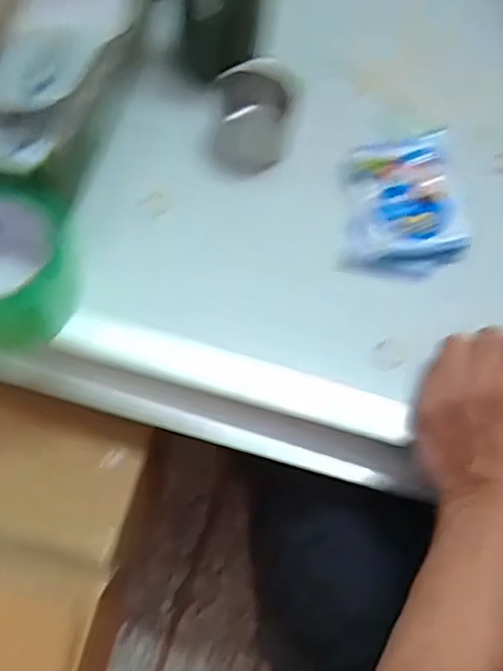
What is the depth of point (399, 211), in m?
0.49
